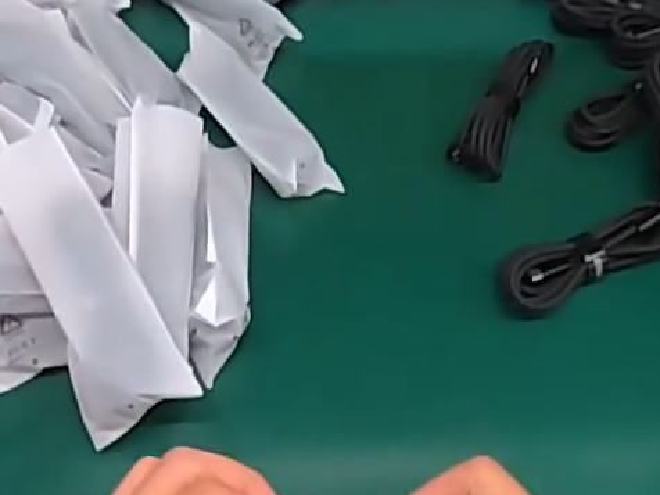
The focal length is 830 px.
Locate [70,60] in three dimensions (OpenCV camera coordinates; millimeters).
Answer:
(-154, -111, 491)

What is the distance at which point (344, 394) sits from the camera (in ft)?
1.45

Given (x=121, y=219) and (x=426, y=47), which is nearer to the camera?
(x=121, y=219)

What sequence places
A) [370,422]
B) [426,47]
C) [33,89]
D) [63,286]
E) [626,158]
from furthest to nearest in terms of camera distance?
[426,47], [626,158], [33,89], [370,422], [63,286]

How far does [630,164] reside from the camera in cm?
53.4

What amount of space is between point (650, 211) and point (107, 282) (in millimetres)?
301

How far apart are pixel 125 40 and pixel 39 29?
0.07m

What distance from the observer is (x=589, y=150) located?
0.54 metres

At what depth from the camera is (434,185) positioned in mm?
521

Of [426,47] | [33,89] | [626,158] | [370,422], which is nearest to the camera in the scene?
[370,422]

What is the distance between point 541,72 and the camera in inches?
21.61

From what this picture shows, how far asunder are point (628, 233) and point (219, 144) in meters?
0.25

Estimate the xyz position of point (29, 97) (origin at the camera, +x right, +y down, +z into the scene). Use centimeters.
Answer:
(-17.9, -8.9, 49.3)

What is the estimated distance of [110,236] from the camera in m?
0.41

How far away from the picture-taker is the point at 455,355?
0.45 meters

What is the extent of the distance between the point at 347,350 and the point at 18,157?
197 millimetres

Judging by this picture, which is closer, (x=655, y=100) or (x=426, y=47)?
(x=655, y=100)

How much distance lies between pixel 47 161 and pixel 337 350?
17.9 centimetres

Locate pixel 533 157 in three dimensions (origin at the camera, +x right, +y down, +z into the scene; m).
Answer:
(0.130, -0.058, 0.536)

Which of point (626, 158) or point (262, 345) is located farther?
point (626, 158)

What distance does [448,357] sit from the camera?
44.7 centimetres

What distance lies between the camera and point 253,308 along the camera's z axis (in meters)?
0.45

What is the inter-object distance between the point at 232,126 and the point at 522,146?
0.19m
